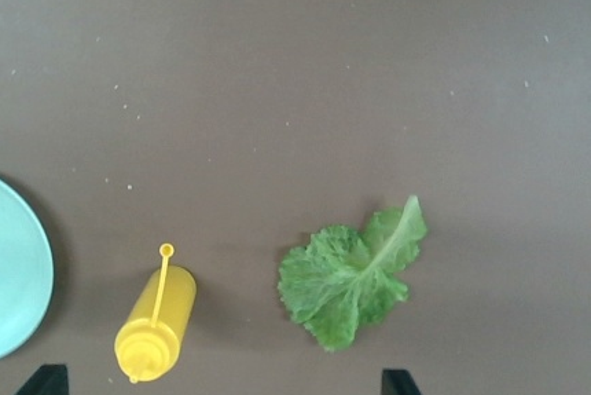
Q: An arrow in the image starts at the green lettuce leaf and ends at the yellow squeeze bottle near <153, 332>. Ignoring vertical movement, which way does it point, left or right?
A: left
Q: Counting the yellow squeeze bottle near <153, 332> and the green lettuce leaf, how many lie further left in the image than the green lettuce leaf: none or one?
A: one
